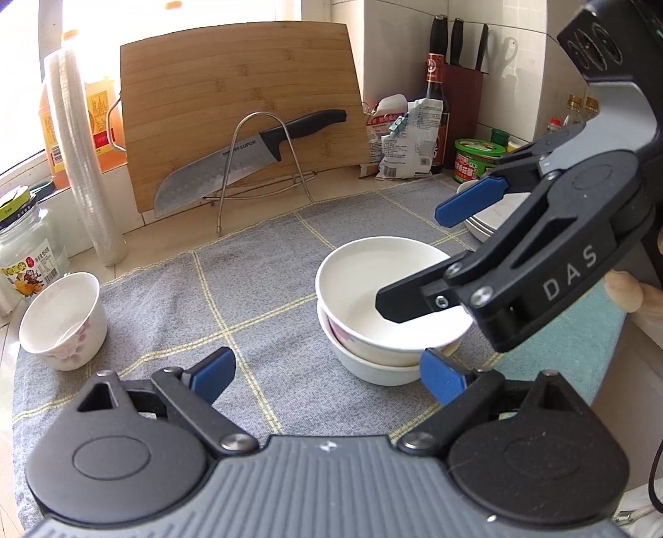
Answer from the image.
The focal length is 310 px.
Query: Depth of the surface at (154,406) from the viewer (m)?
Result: 0.087 meters
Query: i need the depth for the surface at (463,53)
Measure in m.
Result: 0.502 meters
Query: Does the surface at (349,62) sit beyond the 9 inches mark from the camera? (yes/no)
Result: yes
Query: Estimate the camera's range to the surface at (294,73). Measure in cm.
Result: 37.8 centimeters
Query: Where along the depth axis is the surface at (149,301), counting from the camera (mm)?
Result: 289 millimeters
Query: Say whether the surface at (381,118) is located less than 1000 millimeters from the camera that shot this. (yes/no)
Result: yes
